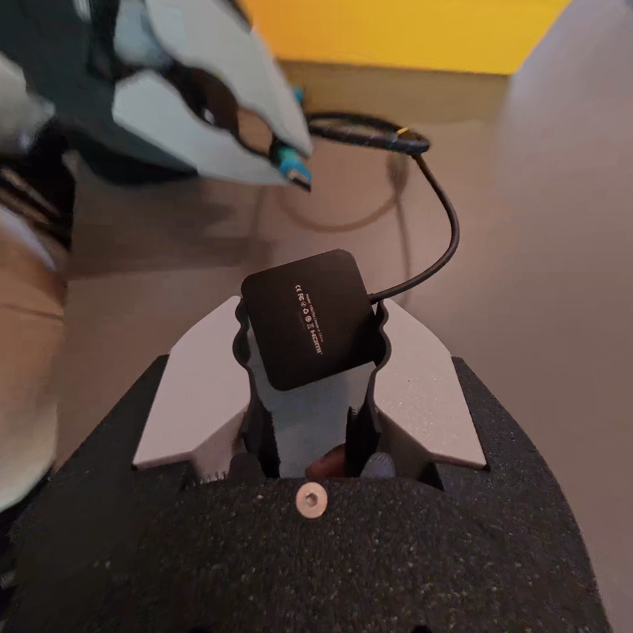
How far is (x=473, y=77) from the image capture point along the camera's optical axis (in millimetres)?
253

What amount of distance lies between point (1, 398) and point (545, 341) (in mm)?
359

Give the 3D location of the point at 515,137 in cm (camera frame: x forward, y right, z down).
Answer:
(23.3, 17.5, -15.7)

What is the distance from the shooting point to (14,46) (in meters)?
0.108

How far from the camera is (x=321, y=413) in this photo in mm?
168

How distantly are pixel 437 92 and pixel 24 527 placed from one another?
0.456 meters

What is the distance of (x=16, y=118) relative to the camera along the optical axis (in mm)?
193

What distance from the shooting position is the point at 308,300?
0.440ft

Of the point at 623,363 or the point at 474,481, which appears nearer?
the point at 474,481

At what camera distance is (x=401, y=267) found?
0.648ft

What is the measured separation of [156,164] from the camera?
20.1 cm

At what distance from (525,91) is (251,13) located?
0.254 meters

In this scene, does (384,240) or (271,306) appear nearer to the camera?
(271,306)

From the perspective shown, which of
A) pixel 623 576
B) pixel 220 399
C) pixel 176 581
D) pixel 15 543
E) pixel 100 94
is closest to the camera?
pixel 176 581

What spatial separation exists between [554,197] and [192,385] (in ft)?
0.966

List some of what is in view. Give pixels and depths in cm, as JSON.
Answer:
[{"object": "black switch", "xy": [310, 320], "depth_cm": 13.3}, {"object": "table", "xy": [548, 239], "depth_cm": 20.6}]

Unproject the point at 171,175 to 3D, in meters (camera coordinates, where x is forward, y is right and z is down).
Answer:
(0.210, -0.115, -0.112)

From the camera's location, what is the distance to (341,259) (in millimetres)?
138
